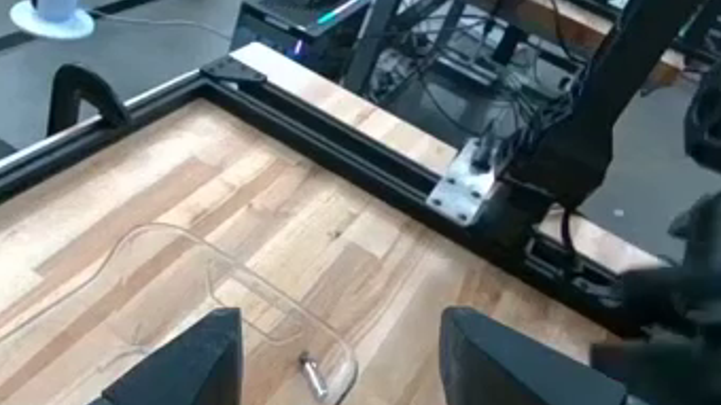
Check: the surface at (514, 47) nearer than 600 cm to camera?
yes

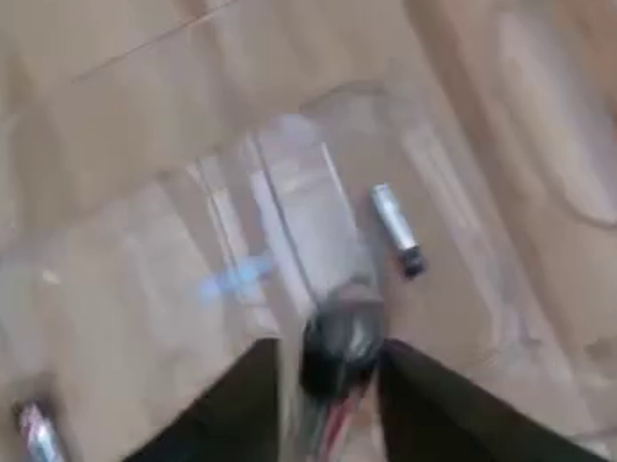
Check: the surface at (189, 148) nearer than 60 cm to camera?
yes

